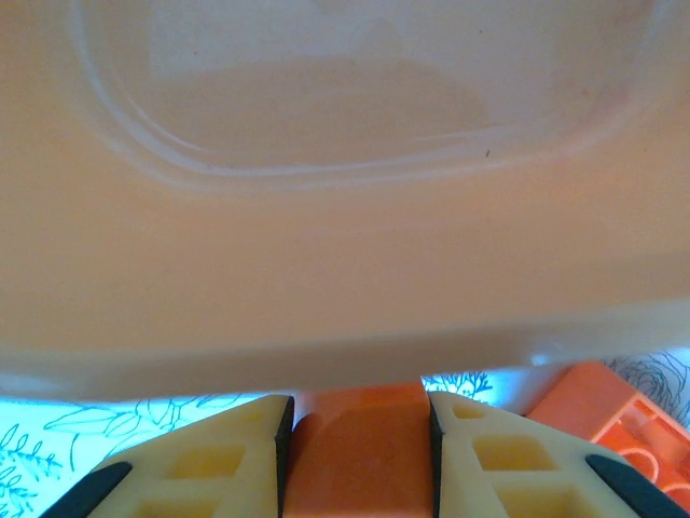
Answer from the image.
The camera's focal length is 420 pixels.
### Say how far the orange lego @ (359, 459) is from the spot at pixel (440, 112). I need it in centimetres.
Best guess: 7.3 cm.

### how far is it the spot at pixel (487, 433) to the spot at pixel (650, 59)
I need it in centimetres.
roughly 8.5 cm

